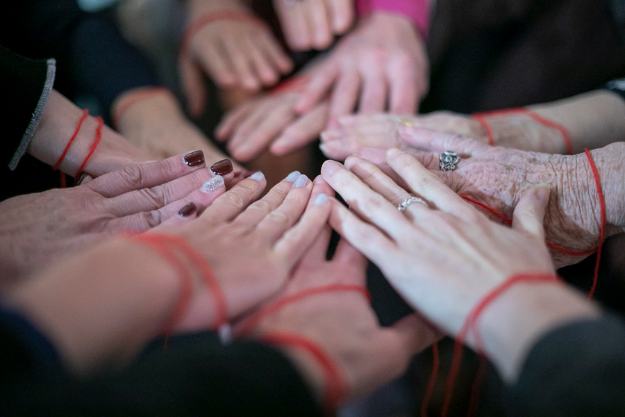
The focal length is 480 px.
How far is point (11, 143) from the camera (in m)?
0.312
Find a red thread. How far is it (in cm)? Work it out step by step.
Location: (603, 220)
Opposite edges: (589, 151), (591, 297)
Size in the image = √((591 − 589)² + (297 − 151)²) = 146 px
Physical size ≈ 8.9 cm
Depth = focal length × physical size ÷ size in the image = 480 × 8.9 ÷ 146 = 29.3 cm
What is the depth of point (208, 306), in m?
0.226
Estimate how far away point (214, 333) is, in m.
0.234
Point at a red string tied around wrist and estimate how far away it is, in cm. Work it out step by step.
Location: (526, 112)
Opposite edges: (472, 115), (570, 135)
Size in the image = √((570 − 472)² + (135 − 115)²) = 100 px
Physical size ≈ 8.0 cm
Depth = focal length × physical size ÷ size in the image = 480 × 8.0 ÷ 100 = 38.4 cm
